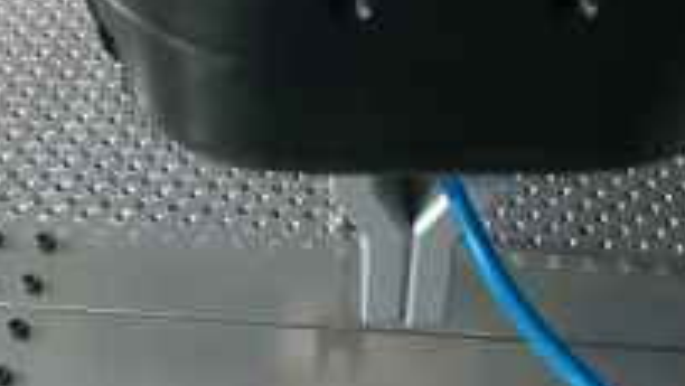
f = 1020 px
How far from the spot at pixel <15, 193> is the spot at pixel <119, 360> (centimetres)? Return JSON. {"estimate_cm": 14.1}
Depth reading at the spot at pixel <629, 297> (centimetres)? Return JSON. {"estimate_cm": 56.0}
Could you estimate how far the spot at pixel <169, 293> is from the camera (centimetres)? Return JSON. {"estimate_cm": 55.2}
